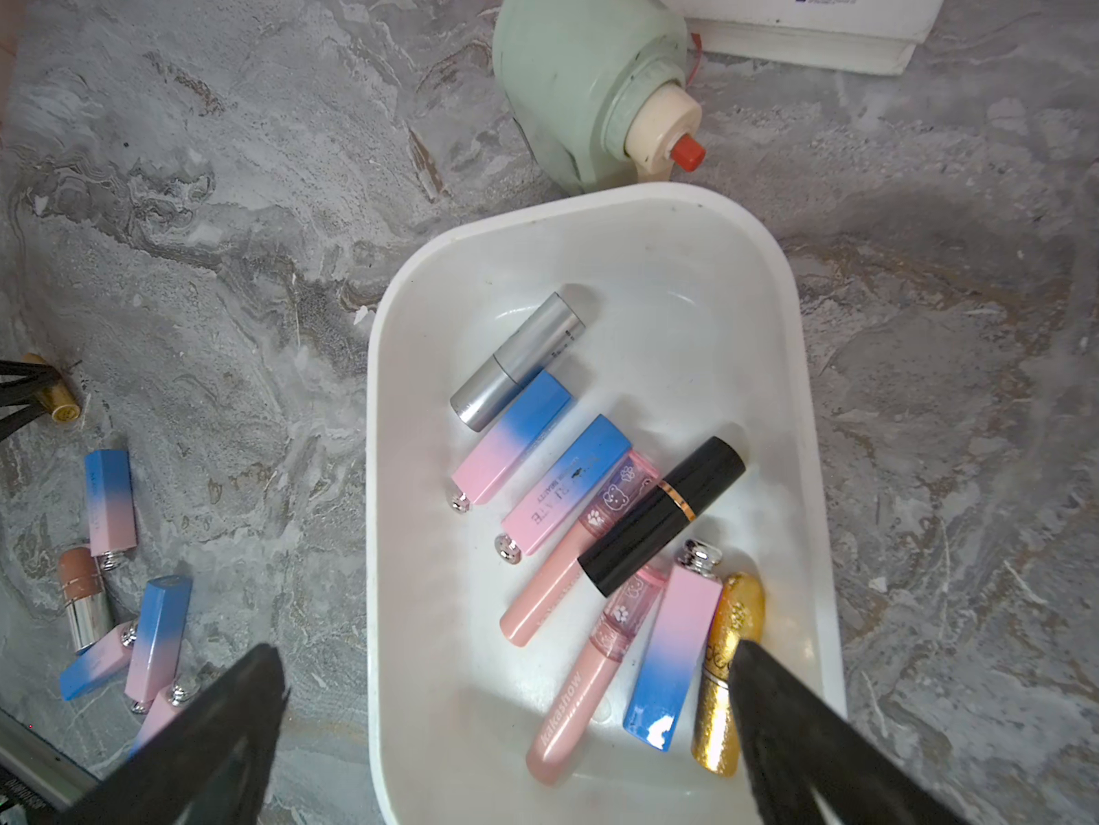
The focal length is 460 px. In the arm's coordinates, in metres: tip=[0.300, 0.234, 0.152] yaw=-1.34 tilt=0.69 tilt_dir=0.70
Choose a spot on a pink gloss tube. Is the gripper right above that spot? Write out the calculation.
Pink gloss tube: pixel (628, 608)
Spot straight below the gripper: (605, 571)
Gap right in the picture ≈ 0.007 m
Gap up in the picture ≈ -0.018 m
Picture right, in the arm's axes = (cos(yaw), sin(yaw)) = (cos(-1.34), sin(-1.34)) = (0.229, -0.973)
Picture up, in the arm's axes = (-sin(yaw), cos(yaw)) = (0.973, 0.229)
Move = gap right * picture right + gap up * picture up = 0.007 * (0.229, -0.973) + (-0.018) * (0.973, 0.229) = (-0.016, -0.011) m
Goal = tip + move = (0.300, 0.234) + (-0.016, -0.011) = (0.284, 0.223) m
Distance to move = sqrt((-0.016)^2 + (-0.011)^2) = 0.019 m
Lined up (within 0.02 m)? 0.019 < 0.02, so yes
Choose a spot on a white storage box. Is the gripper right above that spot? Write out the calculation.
White storage box: pixel (665, 265)
Spot straight below the gripper: (605, 571)
Gap right in the picture ≈ 0.030 m
Gap up in the picture ≈ 0.126 m
Picture right, in the arm's axes = (cos(yaw), sin(yaw)) = (cos(-1.34), sin(-1.34)) = (0.229, -0.973)
Picture up, in the arm's axes = (-sin(yaw), cos(yaw)) = (0.973, 0.229)
Move = gap right * picture right + gap up * picture up = 0.030 * (0.229, -0.973) + 0.126 * (0.973, 0.229) = (0.129, 0.000) m
Goal = tip + move = (0.300, 0.234) + (0.129, 0.000) = (0.429, 0.234) m
Distance to move = sqrt(0.129^2 + 0.000^2) = 0.129 m
Lined up (within 0.02 m)? 0.129 >= 0.02, so no
